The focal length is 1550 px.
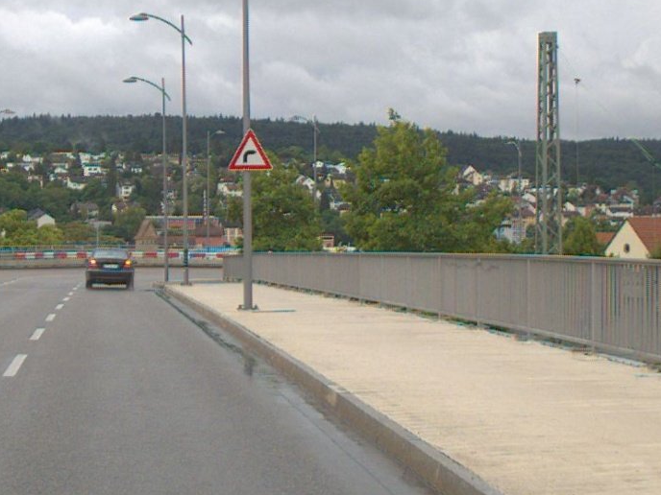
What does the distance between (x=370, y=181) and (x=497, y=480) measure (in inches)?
1841

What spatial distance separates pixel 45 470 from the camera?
9.68 m

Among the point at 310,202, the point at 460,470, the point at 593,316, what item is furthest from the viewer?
the point at 310,202

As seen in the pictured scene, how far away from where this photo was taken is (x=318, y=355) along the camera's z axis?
679 inches

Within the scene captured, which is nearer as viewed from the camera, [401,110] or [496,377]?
[496,377]

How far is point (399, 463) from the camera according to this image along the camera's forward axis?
1022cm

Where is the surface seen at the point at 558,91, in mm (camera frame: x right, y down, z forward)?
(6727, -4438, 47183)

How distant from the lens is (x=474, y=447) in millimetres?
9795

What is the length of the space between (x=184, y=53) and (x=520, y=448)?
4266 centimetres

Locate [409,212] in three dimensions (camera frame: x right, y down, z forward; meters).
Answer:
(2.68, -1.13, 53.94)

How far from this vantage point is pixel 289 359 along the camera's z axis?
17516 millimetres

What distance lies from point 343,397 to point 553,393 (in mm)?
1900

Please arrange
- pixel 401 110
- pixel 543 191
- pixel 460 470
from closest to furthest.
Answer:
pixel 460 470 < pixel 543 191 < pixel 401 110

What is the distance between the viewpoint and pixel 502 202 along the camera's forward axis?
55022 millimetres

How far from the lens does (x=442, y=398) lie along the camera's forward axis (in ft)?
41.5

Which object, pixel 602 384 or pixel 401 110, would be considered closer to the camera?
pixel 602 384

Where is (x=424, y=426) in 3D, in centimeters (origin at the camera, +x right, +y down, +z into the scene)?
(65, 120, 1107)

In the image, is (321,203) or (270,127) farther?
(321,203)

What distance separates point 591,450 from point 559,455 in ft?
0.83

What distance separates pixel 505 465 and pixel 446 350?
8.12 metres

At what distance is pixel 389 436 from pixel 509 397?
154 centimetres

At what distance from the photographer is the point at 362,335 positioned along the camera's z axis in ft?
67.0

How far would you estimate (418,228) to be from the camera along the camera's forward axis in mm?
53394
